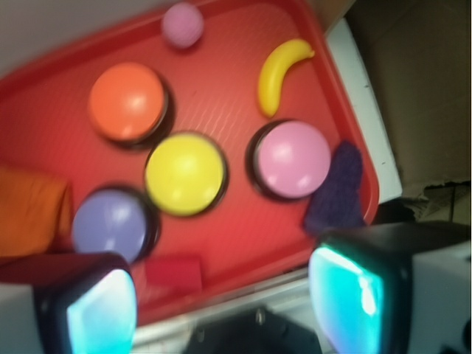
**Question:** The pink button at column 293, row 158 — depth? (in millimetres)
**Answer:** 228 millimetres

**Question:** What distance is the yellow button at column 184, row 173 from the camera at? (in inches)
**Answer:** 8.9 inches

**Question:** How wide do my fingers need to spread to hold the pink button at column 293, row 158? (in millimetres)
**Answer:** 76 millimetres

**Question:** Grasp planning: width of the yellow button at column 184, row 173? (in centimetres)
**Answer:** 7.9 centimetres

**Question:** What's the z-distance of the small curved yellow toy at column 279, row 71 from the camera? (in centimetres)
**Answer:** 24.6 centimetres

